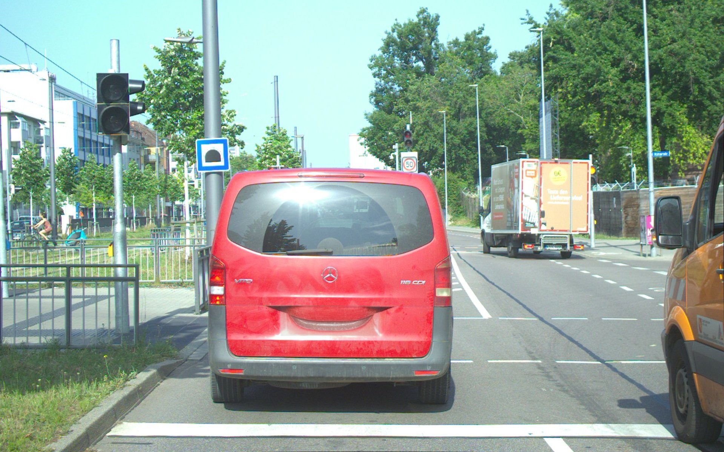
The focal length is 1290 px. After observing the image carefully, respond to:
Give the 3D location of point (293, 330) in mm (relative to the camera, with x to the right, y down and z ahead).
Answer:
(-462, 766, 9106)

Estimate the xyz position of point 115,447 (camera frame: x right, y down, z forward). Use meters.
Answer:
(-1.59, 1.46, 8.40)

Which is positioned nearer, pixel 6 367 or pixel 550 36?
pixel 6 367

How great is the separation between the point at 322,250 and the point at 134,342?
6.19 metres

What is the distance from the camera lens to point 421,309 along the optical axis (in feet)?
29.7

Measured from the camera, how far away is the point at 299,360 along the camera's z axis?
9084 mm

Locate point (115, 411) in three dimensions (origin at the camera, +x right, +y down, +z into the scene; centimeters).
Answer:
(-173, 133, 913)

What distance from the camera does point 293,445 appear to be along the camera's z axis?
8472 mm

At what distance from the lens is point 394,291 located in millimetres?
9067

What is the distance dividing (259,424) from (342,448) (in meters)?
1.05

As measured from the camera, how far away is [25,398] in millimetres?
9789

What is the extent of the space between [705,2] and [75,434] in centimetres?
6972

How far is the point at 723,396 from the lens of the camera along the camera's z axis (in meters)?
7.84

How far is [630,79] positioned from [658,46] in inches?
92.2

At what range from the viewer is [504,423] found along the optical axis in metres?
9.50

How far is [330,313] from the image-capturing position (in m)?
9.10

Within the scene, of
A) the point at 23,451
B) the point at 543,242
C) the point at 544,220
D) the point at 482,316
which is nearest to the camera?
the point at 23,451

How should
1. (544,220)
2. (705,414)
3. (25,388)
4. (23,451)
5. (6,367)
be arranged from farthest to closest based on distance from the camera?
(544,220) → (6,367) → (25,388) → (705,414) → (23,451)

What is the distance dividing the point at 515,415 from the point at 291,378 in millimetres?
1912

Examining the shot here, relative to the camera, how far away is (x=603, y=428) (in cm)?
933

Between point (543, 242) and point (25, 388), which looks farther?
point (543, 242)

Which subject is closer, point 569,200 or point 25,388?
point 25,388

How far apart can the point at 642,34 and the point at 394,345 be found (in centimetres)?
6698
